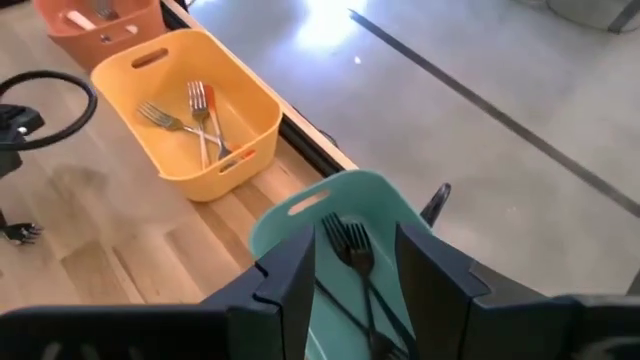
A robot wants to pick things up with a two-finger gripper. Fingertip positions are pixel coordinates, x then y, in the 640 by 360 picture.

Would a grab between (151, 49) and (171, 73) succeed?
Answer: Yes

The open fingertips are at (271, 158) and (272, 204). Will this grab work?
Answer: No

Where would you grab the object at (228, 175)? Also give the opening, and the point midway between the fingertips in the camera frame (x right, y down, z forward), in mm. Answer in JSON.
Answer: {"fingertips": [[134, 170], [171, 147]], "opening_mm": 47, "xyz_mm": [-200, -25, 372]}

